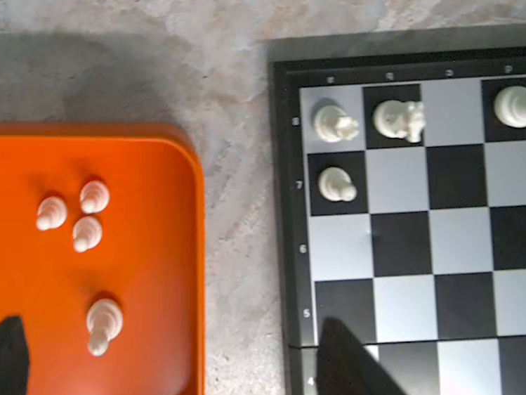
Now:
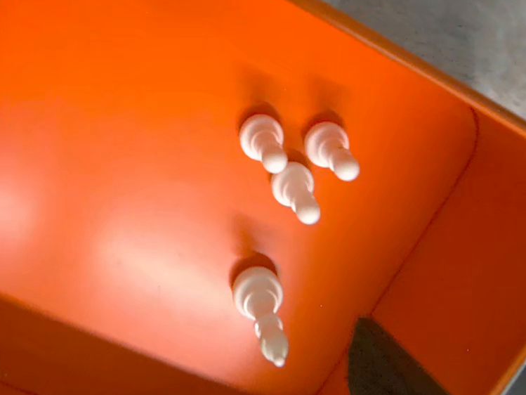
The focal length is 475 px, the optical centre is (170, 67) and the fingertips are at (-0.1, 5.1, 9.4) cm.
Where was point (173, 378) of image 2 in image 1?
out of view
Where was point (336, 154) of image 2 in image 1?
[94, 197]
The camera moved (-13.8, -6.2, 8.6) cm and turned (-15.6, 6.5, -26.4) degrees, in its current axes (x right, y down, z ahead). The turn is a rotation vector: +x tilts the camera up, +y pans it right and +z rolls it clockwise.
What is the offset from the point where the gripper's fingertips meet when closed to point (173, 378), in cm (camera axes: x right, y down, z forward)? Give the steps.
Same point in image 1: out of view, so can't triangulate
Depth by eye: about 20.2 cm
Right of the camera: about 0.1 cm
Down from the camera: about 12.3 cm
From the fingertips = (right, down, depth) - fingertips = (0.1, 12.3, 20.2) - (-0.1, 5.1, 9.4) = (0.2, 7.2, 10.8) cm
Between the fingers? no
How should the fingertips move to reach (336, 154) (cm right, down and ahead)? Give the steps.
Same point in image 1: (94, 197)
Lens distortion: small
Corrected for the turn = (94, 197) rotated by (15.6, -6.5, 26.4) degrees = (20, 11)
Disparity in x = 20 - 336 = -316 px
Pixels from centre = 20 - 170 = -150 px
Depth = (focal length * move right - pixels from centre * move ahead) / disparity = (475 * (-13.8) - (-150) * 8.6) / (-316) = (-6555 - (-1290)) / (-316) = -5265 / (-316) = 16.7 cm
Right of the camera: about 5.8 cm
Down from the camera: about 2.8 cm
From the fingertips = (right, down, depth) - fingertips = (5.8, 2.8, 16.7) - (-0.1, 5.1, 9.4) = (5.9, -2.3, 7.3) cm
Between the fingers? no
